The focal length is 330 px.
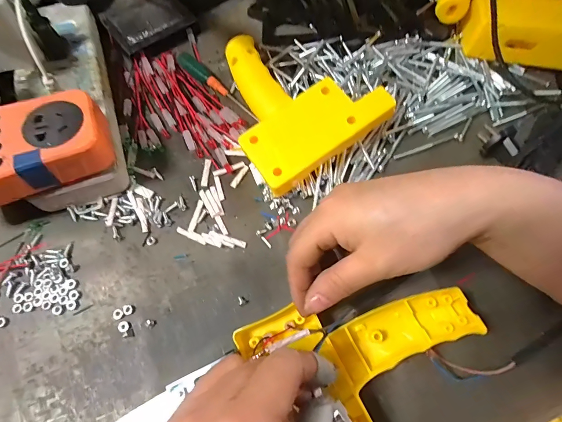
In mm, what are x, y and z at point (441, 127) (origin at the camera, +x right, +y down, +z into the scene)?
(161, -84, 327)

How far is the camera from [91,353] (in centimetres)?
23.7

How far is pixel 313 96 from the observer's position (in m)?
0.283

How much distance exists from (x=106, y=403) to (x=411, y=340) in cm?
21.5

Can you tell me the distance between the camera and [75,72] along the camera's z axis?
30.4cm

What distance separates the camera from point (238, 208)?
0.287m

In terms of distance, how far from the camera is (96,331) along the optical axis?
0.244m

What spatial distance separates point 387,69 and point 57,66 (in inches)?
12.71

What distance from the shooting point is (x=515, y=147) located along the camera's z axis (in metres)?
0.289

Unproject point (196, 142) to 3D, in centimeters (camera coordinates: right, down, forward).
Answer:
(-8.0, -6.5, 30.9)

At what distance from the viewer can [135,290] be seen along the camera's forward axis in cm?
25.5

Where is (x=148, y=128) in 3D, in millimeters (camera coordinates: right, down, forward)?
(-127, -79, 312)

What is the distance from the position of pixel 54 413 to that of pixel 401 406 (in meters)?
0.239

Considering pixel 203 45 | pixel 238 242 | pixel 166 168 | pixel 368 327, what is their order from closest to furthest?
pixel 368 327, pixel 238 242, pixel 166 168, pixel 203 45

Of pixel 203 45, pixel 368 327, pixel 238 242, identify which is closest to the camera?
pixel 368 327

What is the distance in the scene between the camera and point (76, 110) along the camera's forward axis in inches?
9.53

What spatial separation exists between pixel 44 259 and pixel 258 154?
19.1cm

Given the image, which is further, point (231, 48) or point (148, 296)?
point (231, 48)

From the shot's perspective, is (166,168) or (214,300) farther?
(166,168)

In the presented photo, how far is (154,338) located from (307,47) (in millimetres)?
310

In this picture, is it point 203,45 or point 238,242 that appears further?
point 203,45

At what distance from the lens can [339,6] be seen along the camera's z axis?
1.215 feet

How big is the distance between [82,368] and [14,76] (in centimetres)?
26.5
